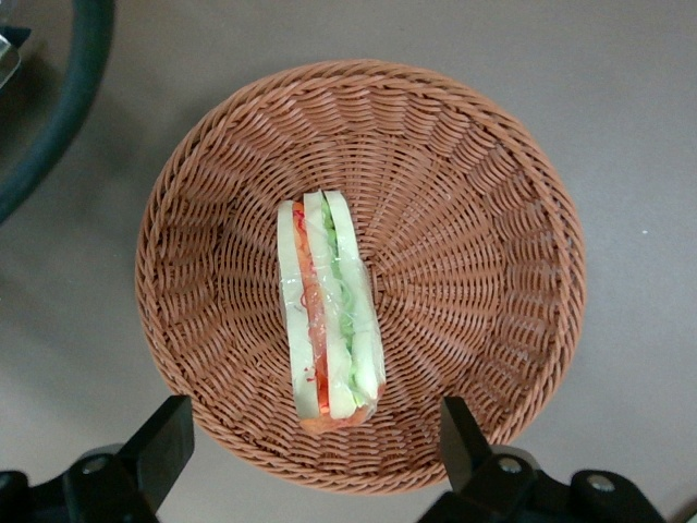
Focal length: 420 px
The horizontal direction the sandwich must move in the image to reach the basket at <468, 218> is right.
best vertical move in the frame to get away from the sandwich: down
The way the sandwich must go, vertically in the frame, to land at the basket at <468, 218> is up.
